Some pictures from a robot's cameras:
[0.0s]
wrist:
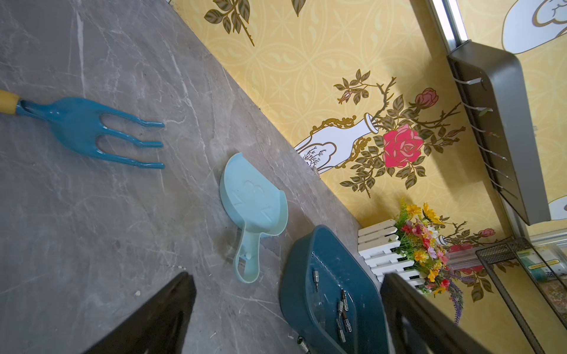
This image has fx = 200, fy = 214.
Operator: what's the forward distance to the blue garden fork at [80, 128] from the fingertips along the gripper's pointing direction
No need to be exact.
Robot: roughly 5 inches
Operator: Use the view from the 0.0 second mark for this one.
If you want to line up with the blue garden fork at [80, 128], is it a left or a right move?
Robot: left
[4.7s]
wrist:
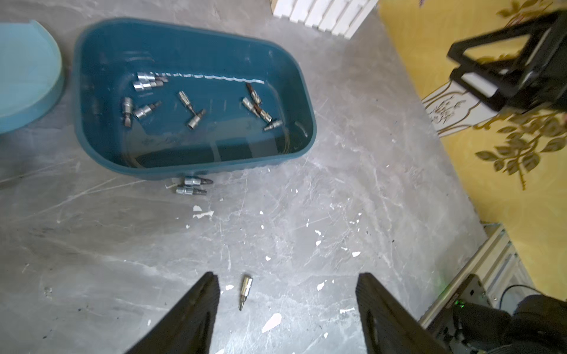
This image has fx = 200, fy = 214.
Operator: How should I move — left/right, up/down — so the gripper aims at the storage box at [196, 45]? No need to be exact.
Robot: 4 inches to the left, 4 inches up
